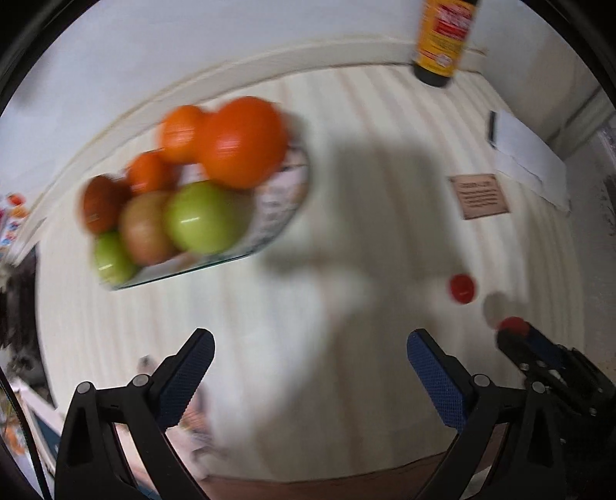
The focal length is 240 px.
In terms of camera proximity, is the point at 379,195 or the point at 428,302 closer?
the point at 428,302

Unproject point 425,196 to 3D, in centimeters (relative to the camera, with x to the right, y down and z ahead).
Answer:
(10.7, -6.1, 19.5)

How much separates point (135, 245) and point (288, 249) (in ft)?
0.43

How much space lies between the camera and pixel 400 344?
17.6 centimetres

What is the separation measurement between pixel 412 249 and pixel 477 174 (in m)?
0.12

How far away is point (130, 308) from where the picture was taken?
20.6 cm

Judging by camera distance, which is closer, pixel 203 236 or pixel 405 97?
pixel 203 236

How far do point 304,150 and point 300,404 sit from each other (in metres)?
0.23

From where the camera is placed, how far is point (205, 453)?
171 mm

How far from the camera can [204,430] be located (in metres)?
0.18

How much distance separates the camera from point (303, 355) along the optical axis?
7.17 inches

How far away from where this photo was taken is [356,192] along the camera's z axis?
0.20 meters

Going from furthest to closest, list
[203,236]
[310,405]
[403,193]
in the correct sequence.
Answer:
[403,193] → [310,405] → [203,236]

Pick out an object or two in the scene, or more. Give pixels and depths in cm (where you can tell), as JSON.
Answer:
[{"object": "patterned plate", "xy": [283, 200], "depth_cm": 18.3}, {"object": "yellow label", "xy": [443, 39]}, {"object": "brown card", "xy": [481, 196], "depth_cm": 18.9}]

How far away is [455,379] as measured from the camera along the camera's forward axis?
64mm

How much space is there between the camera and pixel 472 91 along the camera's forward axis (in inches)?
8.42

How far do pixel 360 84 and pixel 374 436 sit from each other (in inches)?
14.94

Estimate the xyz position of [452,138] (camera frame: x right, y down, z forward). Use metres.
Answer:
(0.160, -0.139, 0.203)
